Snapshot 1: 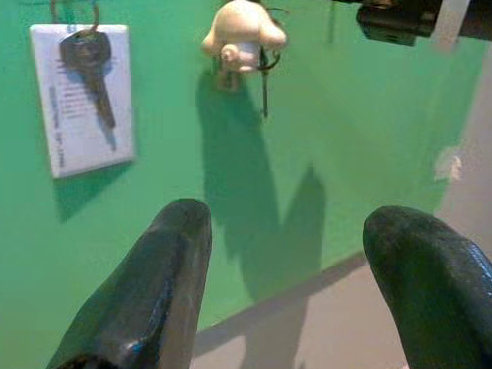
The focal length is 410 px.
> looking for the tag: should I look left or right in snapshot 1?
left
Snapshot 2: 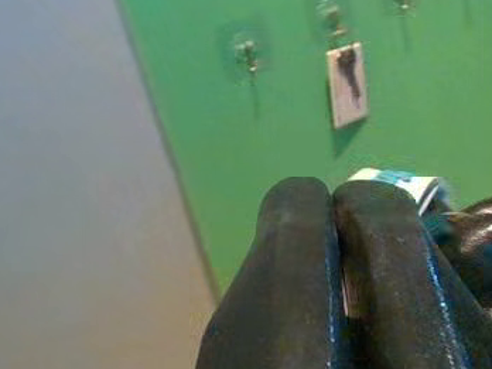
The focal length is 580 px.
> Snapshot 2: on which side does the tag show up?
right
